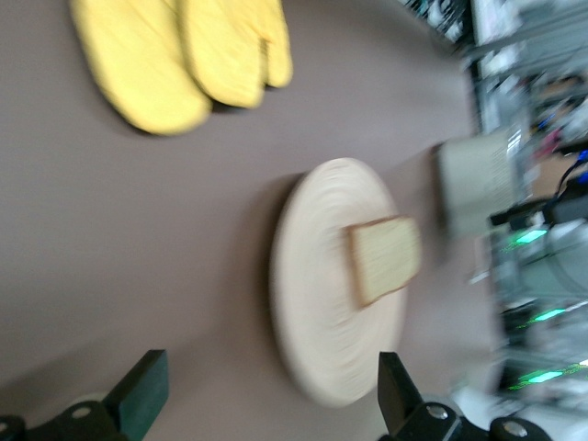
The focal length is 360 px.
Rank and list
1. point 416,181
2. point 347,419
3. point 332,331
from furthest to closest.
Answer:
point 416,181
point 347,419
point 332,331

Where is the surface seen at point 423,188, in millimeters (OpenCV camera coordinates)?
(297, -84, 836)

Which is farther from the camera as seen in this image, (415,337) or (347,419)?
(415,337)

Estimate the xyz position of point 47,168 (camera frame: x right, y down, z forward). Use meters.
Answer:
(-0.160, -0.036, 0.226)

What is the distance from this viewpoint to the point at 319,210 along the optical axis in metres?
0.425

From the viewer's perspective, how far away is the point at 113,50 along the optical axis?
25.5 centimetres

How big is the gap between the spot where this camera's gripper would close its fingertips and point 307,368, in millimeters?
237

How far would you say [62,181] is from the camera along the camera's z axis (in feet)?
0.763

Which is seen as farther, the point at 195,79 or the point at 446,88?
the point at 446,88

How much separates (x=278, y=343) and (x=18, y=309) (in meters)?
0.245

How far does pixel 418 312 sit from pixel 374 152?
0.358m

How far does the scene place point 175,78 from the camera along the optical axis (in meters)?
0.292

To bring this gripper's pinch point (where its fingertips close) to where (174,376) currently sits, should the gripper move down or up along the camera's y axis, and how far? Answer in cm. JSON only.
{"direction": "down", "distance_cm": 6.1}

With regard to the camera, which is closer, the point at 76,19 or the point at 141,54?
the point at 76,19

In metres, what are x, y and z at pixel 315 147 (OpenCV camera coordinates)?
(0.025, -0.103, 0.478)

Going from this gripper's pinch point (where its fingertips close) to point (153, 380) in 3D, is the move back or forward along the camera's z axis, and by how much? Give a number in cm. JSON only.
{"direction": "back", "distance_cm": 2.8}

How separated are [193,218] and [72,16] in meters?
0.167

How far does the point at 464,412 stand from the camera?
0.822 meters

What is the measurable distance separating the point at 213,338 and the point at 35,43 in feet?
0.837

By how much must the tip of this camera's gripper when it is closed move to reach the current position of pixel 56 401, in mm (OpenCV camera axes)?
(-140, 49, 56)

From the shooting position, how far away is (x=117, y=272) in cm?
25.7

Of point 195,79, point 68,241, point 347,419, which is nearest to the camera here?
point 68,241

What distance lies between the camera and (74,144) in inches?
9.45

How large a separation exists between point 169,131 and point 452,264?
0.914 m

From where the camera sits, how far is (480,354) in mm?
1218

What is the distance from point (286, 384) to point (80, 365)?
22.4cm

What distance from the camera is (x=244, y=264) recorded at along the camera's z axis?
35.8 cm
